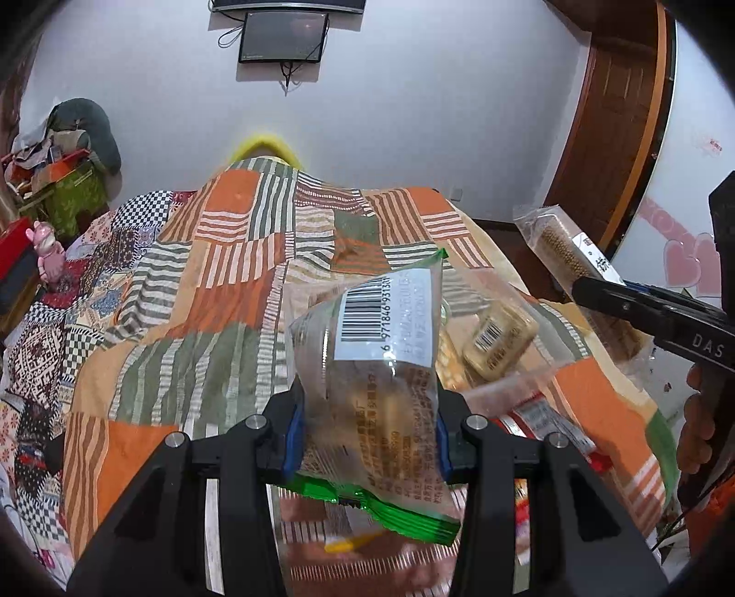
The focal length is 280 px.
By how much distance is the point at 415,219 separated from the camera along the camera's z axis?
0.68m

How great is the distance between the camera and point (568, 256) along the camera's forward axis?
14.0 centimetres

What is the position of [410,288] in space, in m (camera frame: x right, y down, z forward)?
(0.014, -0.003, 0.096)

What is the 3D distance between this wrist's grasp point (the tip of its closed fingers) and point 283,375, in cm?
17.6

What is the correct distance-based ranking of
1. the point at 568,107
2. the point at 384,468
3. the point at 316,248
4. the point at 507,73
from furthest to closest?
the point at 568,107
the point at 507,73
the point at 316,248
the point at 384,468

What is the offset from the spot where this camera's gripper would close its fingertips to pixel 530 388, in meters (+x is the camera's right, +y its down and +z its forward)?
(0.147, 0.047, 0.087)

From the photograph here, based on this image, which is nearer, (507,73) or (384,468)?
(384,468)

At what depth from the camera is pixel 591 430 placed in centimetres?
22.1

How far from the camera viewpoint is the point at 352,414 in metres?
0.08

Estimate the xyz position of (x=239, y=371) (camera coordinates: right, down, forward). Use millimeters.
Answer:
(-133, 76, 263)

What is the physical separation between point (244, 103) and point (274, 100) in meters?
0.15

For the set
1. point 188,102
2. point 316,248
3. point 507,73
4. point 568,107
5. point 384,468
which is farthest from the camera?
point 568,107

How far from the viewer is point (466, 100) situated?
4.377ft

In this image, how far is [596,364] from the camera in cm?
29.4

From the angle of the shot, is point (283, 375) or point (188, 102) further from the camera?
point (188, 102)

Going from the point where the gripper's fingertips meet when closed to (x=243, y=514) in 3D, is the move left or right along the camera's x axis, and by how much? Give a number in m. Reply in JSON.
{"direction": "left", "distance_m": 0.026}

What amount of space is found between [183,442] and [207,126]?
155.7cm

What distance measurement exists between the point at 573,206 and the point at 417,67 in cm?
150.2

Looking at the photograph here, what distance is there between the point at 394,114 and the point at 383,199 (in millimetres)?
969

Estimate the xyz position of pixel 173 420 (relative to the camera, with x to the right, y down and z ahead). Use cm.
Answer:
(-19.3, 12.1, 21.1)

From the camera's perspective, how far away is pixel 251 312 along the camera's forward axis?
32.9 centimetres

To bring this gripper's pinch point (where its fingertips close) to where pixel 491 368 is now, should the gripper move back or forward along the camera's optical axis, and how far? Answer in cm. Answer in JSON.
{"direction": "forward", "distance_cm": 12.9}

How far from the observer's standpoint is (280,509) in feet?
0.57

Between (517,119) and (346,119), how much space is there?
1.21 meters

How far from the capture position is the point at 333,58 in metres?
1.02

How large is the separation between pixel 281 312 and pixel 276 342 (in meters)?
0.06

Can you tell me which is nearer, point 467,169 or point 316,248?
point 316,248
